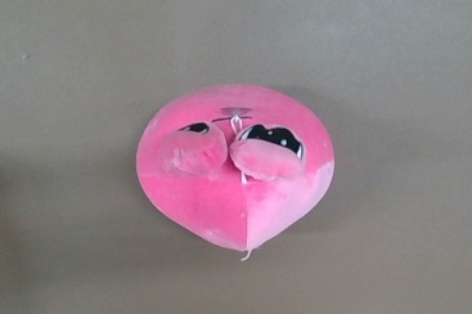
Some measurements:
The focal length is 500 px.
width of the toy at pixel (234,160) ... 0.157 metres
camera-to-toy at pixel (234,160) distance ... 0.369 metres
